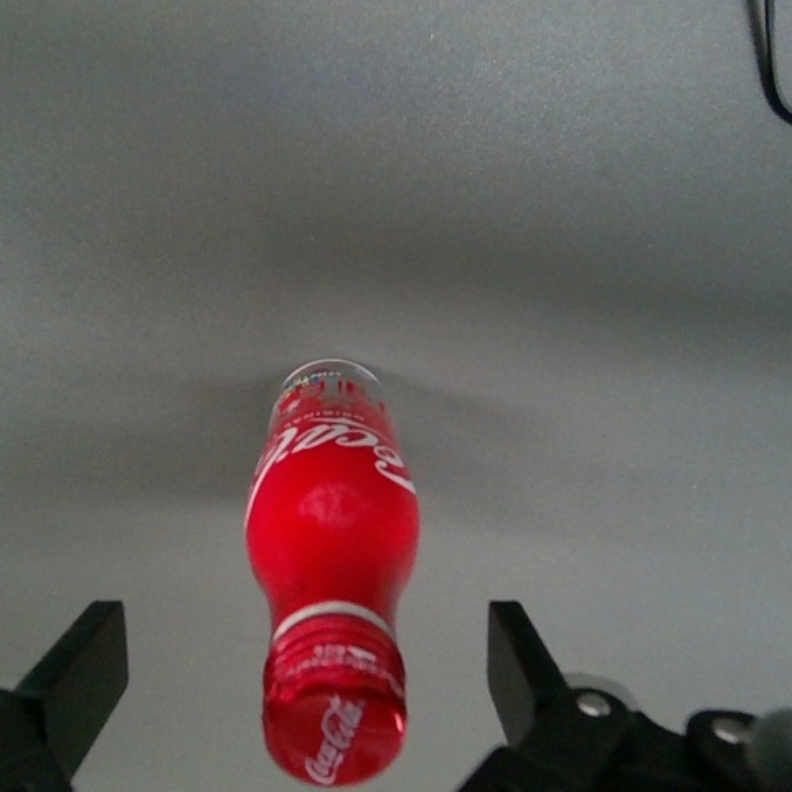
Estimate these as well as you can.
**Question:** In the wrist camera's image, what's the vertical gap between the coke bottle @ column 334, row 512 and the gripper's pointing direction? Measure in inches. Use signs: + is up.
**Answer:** +1.0

